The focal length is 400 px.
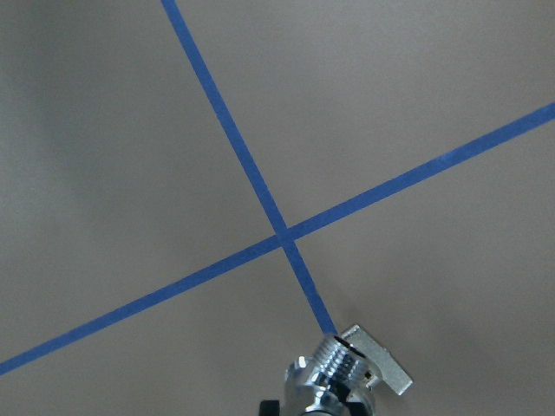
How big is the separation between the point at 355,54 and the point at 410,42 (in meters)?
0.04

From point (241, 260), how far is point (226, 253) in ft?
0.04

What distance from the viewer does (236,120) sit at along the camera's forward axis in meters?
0.30

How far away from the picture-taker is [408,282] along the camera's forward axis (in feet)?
0.93

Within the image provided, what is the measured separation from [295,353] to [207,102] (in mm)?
203

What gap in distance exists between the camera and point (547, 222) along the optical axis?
0.26 metres

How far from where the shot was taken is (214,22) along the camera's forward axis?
12.04 inches

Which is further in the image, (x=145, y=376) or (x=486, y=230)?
(x=145, y=376)

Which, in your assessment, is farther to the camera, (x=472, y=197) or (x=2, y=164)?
(x=2, y=164)

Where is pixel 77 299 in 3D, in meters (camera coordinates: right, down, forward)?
(-0.170, 0.079, 0.341)

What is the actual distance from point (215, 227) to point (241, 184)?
40mm

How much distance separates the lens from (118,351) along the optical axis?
33.5 centimetres

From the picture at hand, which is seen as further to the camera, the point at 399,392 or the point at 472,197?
the point at 472,197

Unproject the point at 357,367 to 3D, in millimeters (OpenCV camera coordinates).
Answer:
(35, 71, 177)

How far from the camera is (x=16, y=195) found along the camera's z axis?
1.143ft

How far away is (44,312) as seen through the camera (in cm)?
34.8

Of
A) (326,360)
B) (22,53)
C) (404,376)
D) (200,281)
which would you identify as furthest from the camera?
(22,53)

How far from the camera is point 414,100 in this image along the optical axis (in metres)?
0.28

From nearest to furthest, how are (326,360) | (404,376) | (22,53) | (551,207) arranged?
(326,360)
(404,376)
(551,207)
(22,53)

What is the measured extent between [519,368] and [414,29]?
0.801 feet

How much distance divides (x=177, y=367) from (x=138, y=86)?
23.0 centimetres

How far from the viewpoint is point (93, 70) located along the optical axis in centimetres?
32.8

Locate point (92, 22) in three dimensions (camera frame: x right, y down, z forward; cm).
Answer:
(-15.2, -15.0, 32.6)
